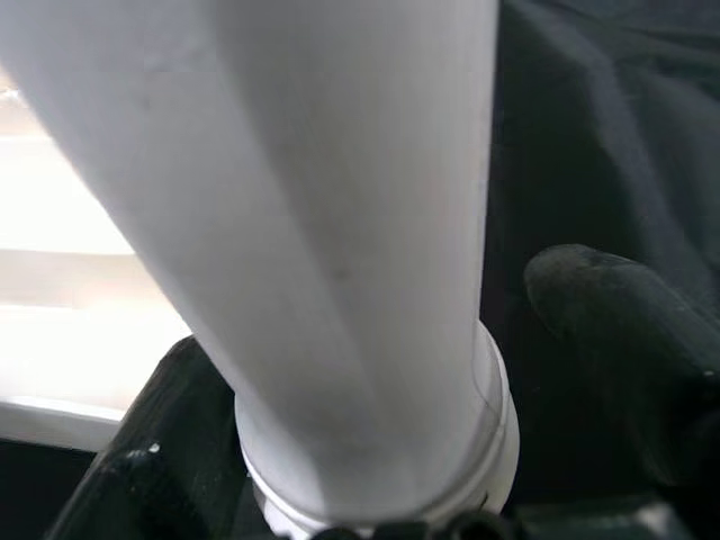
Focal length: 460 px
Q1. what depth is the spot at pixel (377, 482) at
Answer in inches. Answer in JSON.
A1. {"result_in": 2.5}

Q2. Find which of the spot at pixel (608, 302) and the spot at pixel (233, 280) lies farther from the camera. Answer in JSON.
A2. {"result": "spot at pixel (608, 302)"}

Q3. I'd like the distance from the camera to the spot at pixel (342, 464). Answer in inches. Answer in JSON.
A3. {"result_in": 2.5}

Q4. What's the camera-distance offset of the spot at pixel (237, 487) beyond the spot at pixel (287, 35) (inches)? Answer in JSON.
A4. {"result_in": 1.3}

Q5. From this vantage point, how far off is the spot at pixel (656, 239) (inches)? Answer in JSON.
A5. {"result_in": 6.7}

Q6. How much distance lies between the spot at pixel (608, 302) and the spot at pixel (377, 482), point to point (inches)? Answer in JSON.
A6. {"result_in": 1.8}

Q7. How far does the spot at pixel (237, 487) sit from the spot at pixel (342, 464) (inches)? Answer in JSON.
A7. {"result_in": 0.7}

